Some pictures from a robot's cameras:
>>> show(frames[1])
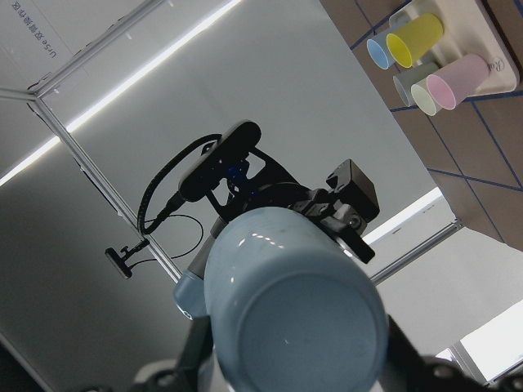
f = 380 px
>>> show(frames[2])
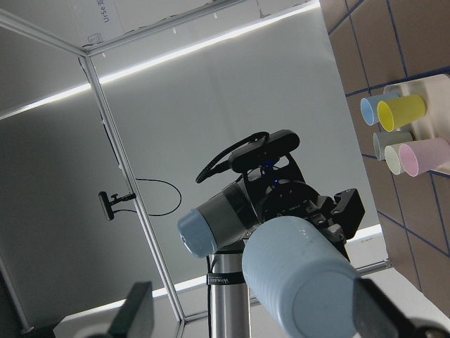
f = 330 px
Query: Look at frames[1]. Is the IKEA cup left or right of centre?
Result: right
